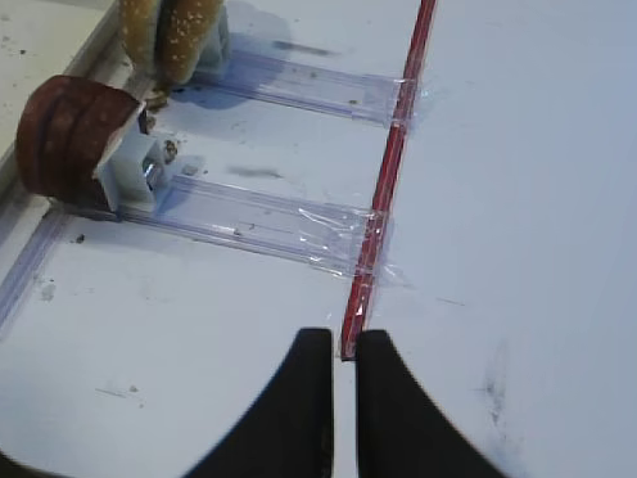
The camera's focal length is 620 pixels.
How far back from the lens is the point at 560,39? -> 415 millimeters
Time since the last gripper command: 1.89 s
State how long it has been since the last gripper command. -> 1.89 s
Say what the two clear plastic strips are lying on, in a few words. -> a white surface
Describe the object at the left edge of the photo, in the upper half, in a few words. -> a rounded brown object on a white block
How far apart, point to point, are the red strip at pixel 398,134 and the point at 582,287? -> 131 millimeters
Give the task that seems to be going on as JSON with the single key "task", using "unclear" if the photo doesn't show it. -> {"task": "unclear"}
